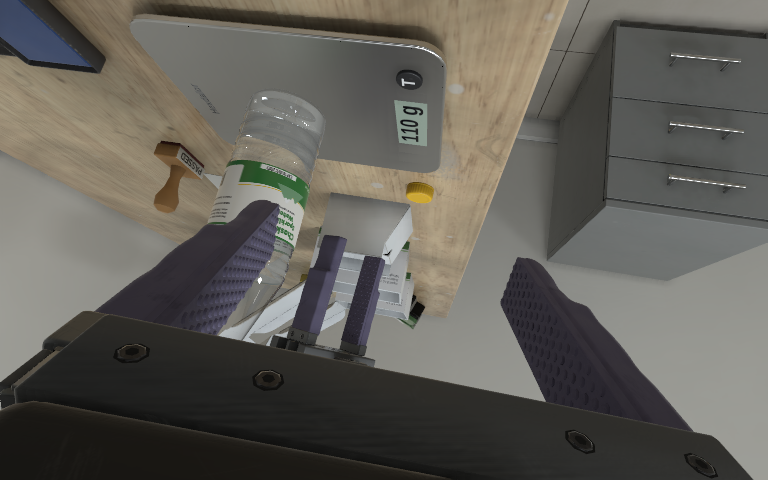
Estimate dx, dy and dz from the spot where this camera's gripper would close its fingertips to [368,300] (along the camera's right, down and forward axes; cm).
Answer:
(-2.1, 5.9, 28.2)

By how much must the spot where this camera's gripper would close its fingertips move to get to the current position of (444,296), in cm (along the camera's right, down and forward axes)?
(15.3, 14.0, 93.4)

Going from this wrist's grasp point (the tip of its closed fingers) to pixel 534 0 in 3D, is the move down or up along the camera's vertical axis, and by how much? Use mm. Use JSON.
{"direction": "up", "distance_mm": 135}

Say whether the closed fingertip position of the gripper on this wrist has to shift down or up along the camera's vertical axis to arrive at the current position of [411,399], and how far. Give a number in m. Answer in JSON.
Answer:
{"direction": "down", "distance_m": 0.019}

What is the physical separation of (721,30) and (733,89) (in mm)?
218

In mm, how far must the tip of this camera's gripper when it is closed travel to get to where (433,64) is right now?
143

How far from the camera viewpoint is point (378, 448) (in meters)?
0.059

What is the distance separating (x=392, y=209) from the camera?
547mm

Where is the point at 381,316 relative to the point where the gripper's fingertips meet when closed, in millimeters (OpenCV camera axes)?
(-14, 278, 1416)

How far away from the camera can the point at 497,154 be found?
389 mm

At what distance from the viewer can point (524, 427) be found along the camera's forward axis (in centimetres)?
6.9

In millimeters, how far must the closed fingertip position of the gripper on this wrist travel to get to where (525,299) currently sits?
56

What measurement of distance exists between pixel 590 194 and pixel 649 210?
0.173 metres

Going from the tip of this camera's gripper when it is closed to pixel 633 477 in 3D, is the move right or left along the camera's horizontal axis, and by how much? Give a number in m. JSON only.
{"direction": "right", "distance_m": 0.033}

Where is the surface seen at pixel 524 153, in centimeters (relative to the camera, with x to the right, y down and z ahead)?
(56.9, -35.0, 174.3)

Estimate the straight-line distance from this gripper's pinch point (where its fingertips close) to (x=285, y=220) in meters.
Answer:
0.144

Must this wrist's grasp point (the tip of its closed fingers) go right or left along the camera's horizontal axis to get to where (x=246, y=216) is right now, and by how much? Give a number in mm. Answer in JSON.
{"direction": "left", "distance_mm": 54}

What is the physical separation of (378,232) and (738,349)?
1565mm

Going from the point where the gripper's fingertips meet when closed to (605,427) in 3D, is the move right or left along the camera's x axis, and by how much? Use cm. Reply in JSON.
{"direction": "right", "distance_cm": 3.4}

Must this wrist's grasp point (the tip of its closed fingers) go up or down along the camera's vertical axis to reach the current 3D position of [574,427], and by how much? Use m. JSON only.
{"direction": "down", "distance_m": 0.025}
